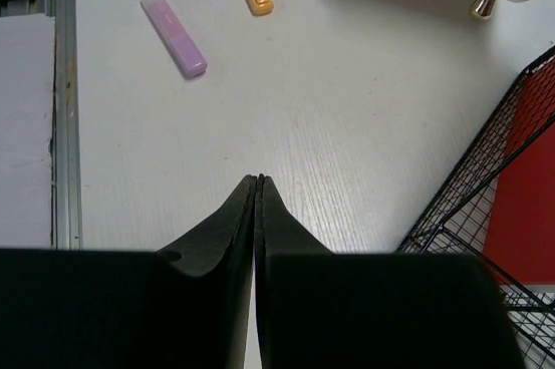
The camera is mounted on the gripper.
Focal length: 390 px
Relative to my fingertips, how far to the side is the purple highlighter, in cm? left by 9.8 centimetres
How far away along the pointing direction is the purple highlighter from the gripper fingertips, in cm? about 25.9 centimetres
